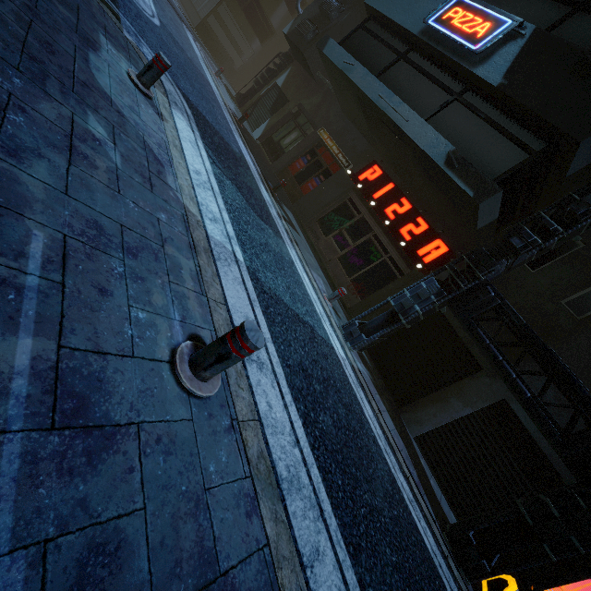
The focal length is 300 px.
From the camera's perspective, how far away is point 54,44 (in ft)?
10.5

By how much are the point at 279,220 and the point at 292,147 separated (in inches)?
290

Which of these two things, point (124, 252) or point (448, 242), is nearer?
point (124, 252)

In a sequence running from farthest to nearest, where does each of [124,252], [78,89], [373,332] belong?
[373,332] → [78,89] → [124,252]

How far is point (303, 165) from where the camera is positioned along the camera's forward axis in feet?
44.3

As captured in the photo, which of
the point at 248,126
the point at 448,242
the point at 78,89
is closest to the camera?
the point at 78,89

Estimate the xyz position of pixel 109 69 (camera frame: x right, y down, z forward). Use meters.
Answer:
(-2.58, -3.12, 4.09)

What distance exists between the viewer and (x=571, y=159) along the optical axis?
6.10m

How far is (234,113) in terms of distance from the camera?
1377cm

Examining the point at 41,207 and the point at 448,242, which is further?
the point at 448,242

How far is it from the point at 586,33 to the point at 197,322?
1039 centimetres

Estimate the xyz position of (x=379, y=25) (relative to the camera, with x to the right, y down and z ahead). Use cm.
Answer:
(280, -905, 991)

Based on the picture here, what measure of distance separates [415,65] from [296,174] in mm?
6121

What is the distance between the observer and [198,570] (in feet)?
5.00

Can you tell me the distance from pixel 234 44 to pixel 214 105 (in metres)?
18.3

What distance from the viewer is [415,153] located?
25.8 ft

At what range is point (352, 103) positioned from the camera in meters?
10.8

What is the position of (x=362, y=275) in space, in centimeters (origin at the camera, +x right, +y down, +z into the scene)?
(241, -71, 1062)

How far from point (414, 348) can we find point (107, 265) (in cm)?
844

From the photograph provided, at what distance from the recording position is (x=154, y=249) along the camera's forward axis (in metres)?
2.71

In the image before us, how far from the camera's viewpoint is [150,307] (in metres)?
2.26

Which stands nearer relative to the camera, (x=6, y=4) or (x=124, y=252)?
(x=124, y=252)

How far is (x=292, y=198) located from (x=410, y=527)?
1187cm
